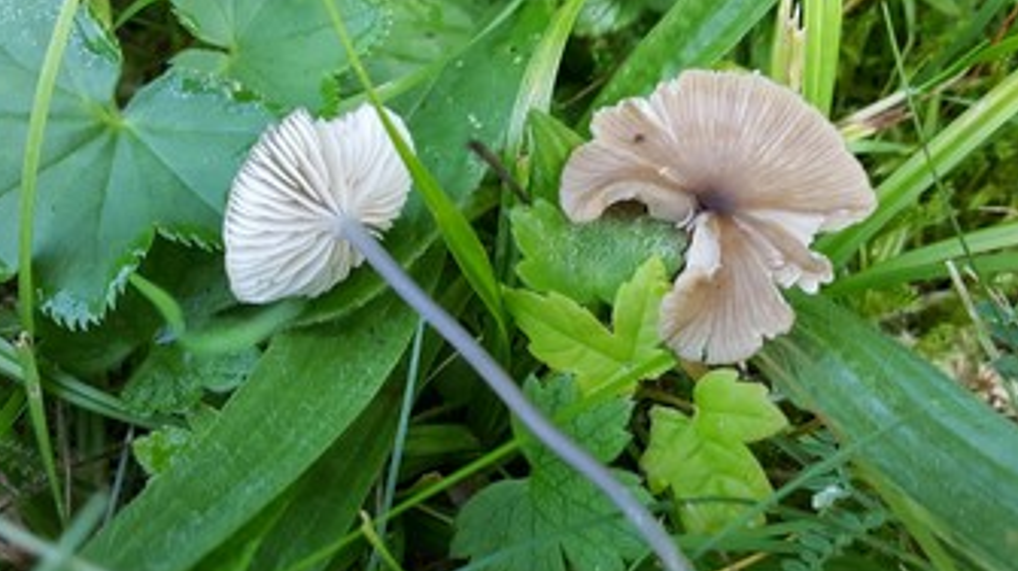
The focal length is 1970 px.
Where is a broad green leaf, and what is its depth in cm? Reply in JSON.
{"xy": [247, 457], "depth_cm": 25.1}
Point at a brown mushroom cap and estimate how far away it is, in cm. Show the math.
Pixel: (724, 198)
Edge pixels: (654, 92), (791, 323)
Size in pixels = √((791 − 654)² + (323 − 92)²) = 269 px
True size ≈ 3.5 cm
Depth = focal length × true size / size in pixels = 1970 × 3.5 / 269 = 25.6 cm
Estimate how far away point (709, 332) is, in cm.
26.3
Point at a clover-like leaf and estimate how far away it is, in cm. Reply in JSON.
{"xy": [80, 144], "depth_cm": 27.0}
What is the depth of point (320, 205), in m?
0.255
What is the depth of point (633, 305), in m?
0.256
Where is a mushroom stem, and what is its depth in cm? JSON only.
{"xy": [524, 405], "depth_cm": 24.4}
